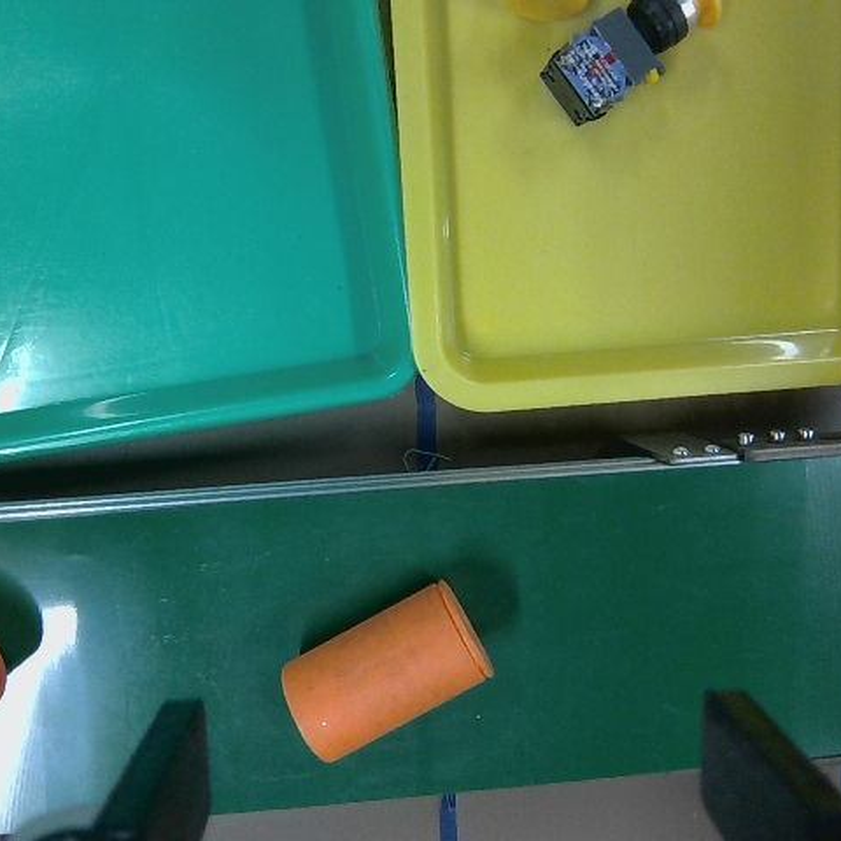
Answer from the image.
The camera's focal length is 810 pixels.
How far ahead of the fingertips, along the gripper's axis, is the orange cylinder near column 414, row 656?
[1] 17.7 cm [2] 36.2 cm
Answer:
[1]
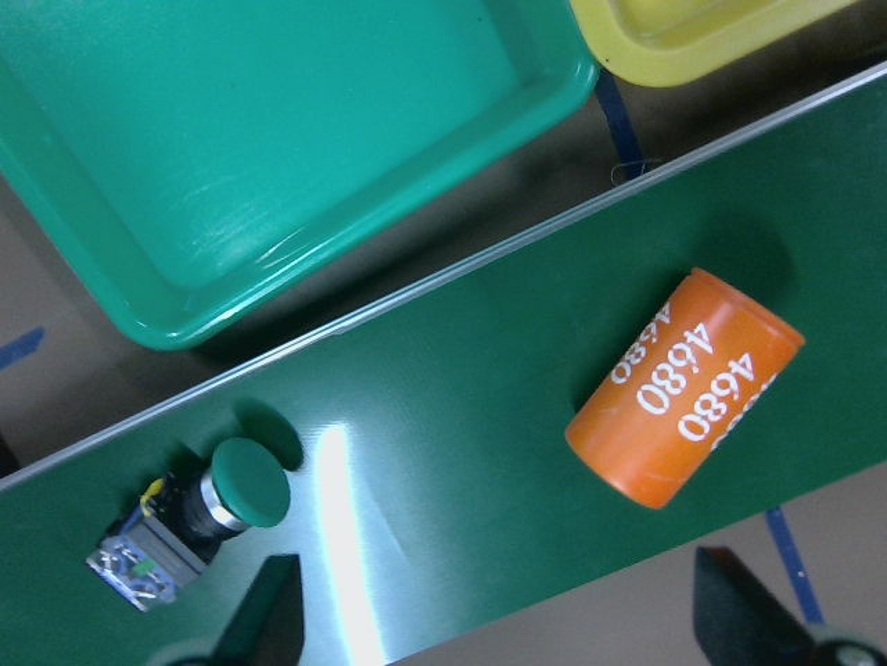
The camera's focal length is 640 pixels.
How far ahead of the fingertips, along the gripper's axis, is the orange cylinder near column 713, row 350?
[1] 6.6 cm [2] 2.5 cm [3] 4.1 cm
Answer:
[1]
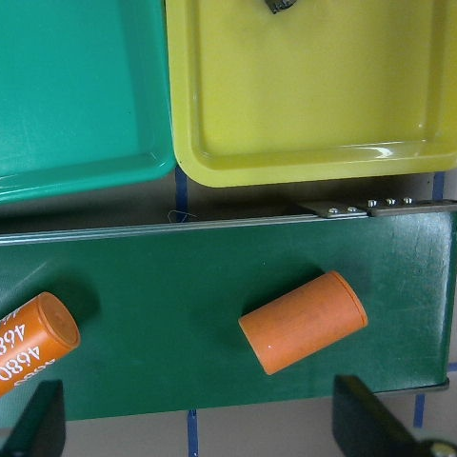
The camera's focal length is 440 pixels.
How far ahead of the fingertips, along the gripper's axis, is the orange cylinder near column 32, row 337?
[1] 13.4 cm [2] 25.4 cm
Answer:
[1]
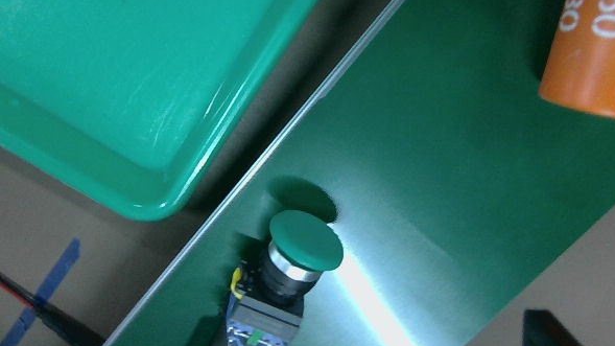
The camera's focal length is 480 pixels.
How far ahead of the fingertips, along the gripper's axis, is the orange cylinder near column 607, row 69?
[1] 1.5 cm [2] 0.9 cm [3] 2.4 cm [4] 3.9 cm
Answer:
[4]
